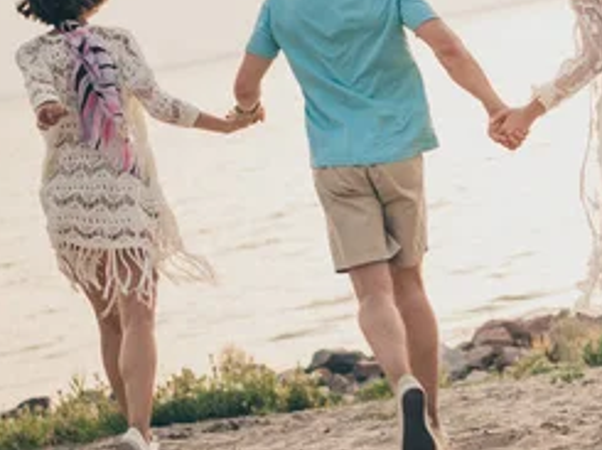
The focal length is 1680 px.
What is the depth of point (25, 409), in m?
14.195
